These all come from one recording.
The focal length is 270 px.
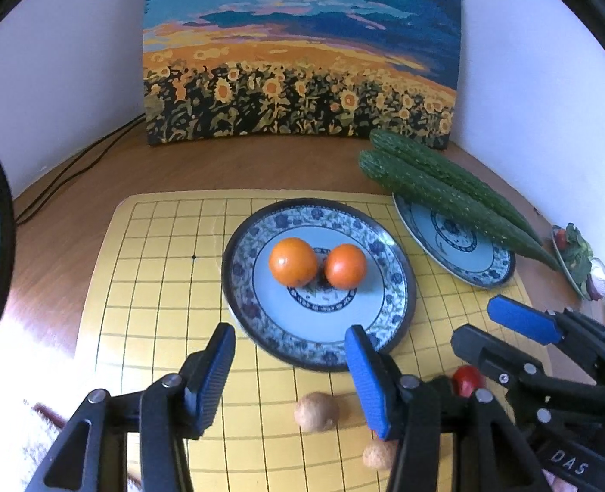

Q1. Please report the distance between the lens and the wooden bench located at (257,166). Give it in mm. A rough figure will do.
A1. Roughly 287 millimeters

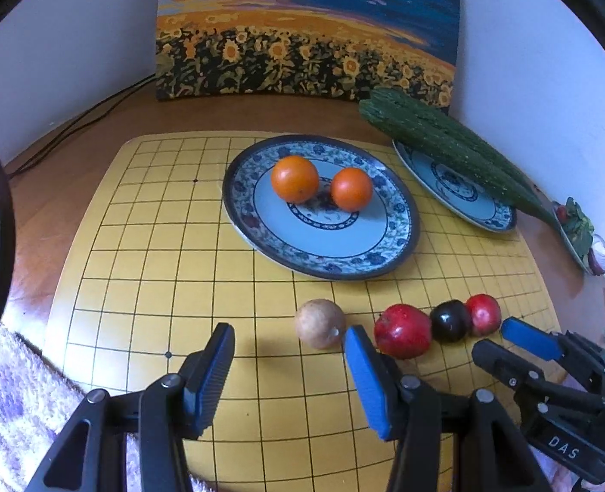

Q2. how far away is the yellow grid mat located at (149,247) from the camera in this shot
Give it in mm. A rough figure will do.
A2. Roughly 151 millimeters

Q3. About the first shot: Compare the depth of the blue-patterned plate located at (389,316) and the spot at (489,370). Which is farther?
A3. The blue-patterned plate located at (389,316)

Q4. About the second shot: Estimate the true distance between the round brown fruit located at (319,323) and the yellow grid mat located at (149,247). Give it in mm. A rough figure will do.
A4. Roughly 118 millimeters

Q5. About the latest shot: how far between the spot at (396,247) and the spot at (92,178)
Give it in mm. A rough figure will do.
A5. Roughly 269 millimeters

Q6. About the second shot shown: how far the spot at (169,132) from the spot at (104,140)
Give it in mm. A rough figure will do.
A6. Roughly 85 millimeters

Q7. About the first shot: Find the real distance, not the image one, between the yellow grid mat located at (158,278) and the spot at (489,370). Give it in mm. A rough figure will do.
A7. Roughly 222 millimeters

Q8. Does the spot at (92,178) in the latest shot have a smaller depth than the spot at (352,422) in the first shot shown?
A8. No

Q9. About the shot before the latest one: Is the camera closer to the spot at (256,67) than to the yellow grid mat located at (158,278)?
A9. No

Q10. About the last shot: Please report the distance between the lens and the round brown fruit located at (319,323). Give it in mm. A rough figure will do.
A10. Roughly 119 millimeters

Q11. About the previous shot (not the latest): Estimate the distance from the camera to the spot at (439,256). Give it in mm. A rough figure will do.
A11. Roughly 229 millimeters

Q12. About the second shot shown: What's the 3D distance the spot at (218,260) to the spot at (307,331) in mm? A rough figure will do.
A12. Roughly 72 millimeters

